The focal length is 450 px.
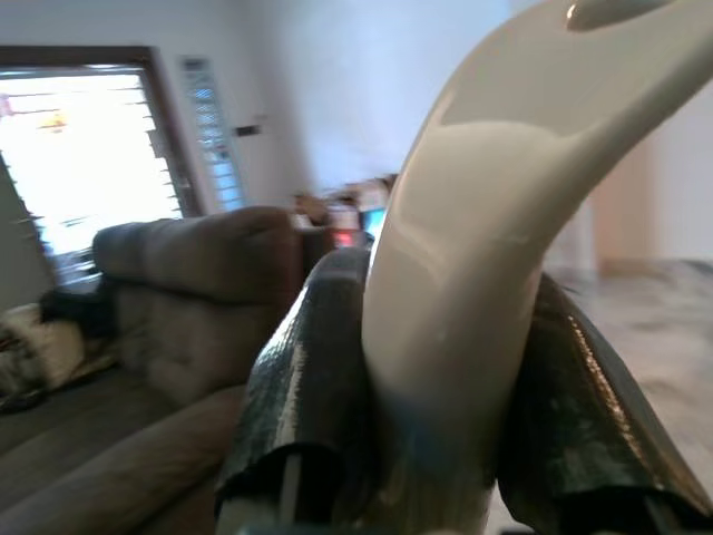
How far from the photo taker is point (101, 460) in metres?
0.888

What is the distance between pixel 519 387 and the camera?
61mm

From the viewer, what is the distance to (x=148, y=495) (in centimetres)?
80.9

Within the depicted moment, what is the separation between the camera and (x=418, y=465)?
0.062 metres

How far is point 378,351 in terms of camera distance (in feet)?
0.195

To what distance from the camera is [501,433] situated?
0.062 m

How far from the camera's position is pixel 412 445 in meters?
0.061

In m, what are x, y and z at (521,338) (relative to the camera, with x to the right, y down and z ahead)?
(0.021, 0.010, 0.058)

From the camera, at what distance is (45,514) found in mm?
781

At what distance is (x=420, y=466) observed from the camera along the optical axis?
0.062 meters
